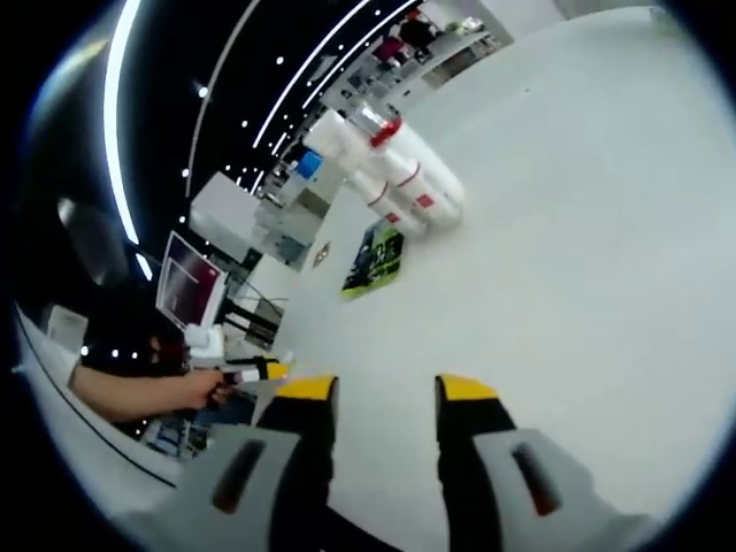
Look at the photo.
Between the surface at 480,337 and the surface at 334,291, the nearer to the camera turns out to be the surface at 480,337.
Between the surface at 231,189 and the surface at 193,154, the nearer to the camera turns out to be the surface at 193,154.
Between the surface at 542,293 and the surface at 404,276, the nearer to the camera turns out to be the surface at 542,293.
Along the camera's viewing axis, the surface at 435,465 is 13.1 centimetres out.
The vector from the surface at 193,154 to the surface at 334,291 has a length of 410.1 centimetres.
